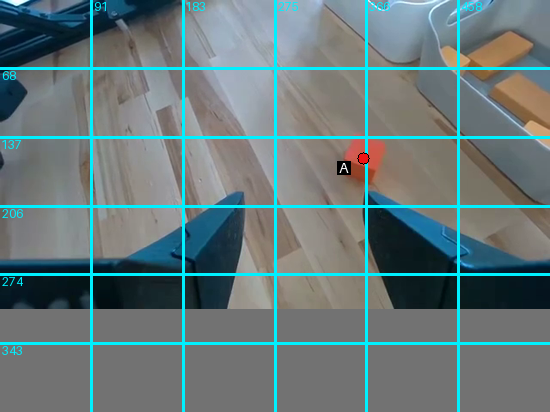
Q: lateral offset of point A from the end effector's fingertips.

right by 6.2 cm

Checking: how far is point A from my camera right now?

24.5 cm

